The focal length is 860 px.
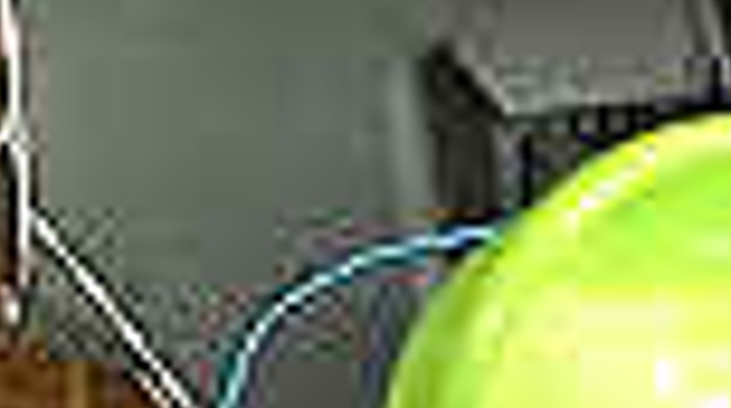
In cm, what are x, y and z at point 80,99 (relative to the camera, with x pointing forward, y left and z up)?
(39.8, 13.7, 5.0)

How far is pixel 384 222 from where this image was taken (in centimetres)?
44.1

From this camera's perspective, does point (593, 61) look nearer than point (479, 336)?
No

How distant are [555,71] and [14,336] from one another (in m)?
0.459

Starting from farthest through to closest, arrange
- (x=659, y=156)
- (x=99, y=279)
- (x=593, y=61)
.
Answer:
(x=593, y=61)
(x=99, y=279)
(x=659, y=156)

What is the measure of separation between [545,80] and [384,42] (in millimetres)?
110

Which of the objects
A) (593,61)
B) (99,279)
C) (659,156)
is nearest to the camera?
(659,156)

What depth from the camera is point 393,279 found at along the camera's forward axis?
440mm

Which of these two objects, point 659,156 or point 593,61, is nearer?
point 659,156

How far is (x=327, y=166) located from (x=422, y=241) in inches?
2.35

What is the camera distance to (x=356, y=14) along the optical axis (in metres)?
0.442

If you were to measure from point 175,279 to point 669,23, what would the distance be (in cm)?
33.8

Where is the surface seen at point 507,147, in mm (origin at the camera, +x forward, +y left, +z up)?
(440, -69, 29)

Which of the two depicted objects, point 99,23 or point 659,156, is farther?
point 99,23

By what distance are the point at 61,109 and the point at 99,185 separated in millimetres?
41

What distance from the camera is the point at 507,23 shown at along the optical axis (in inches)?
19.81

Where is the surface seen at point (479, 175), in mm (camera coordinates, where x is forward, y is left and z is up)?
(440, -55, 15)

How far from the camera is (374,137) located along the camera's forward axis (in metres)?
0.443

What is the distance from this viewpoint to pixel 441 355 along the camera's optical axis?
0.146 m

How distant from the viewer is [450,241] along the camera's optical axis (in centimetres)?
43.8

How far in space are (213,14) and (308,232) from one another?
0.390 ft

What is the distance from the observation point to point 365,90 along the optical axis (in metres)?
0.442

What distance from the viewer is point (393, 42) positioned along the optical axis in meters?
0.448
